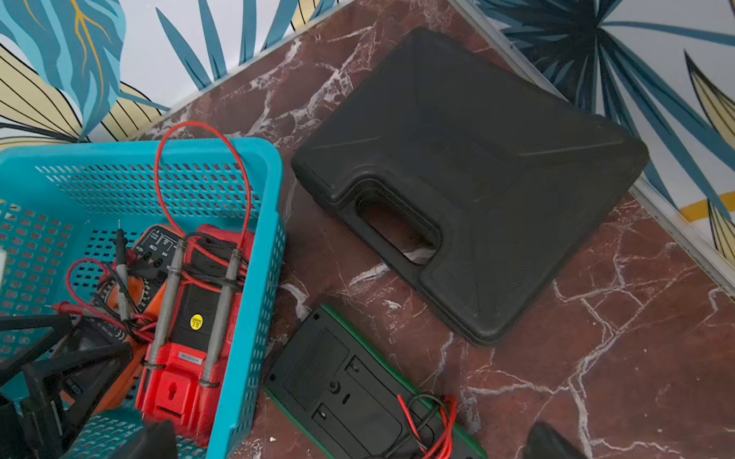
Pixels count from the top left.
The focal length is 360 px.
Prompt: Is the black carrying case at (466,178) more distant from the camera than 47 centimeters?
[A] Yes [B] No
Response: B

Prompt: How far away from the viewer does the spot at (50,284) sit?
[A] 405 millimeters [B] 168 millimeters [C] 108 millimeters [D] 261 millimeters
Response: A

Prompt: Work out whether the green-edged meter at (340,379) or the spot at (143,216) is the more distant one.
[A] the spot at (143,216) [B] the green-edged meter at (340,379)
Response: A

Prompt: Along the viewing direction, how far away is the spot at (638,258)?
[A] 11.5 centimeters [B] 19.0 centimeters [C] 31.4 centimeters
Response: C

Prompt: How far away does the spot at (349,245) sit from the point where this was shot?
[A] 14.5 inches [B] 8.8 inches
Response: A

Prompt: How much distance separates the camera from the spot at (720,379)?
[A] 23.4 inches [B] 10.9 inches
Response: B

